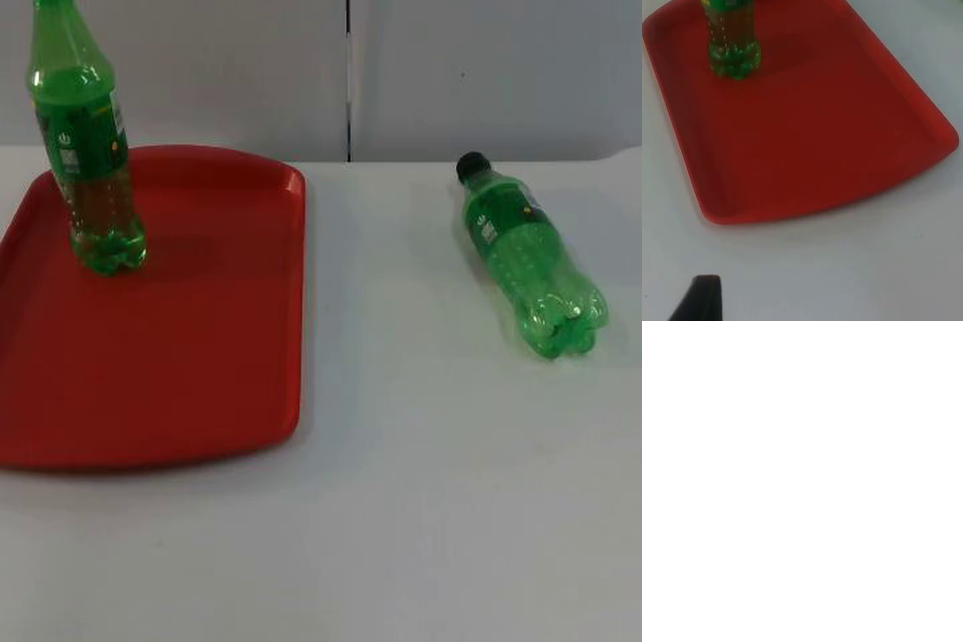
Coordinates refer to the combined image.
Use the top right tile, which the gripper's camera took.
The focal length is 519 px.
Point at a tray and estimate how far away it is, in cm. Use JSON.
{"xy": [817, 142], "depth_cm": 52.6}
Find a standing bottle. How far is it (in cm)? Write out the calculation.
Pixel: (730, 14)
Edge pixels: (705, 18), (754, 13)
Apparent size = √((754 − 705)² + (18 − 13)²) = 49 px
True size ≈ 5.0 cm
Distance from the camera = focal length × true size ÷ apparent size = 519 × 5.0 ÷ 49 = 53.0 cm
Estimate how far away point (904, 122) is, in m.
0.533
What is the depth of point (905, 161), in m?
0.498
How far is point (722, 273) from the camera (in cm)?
44.5
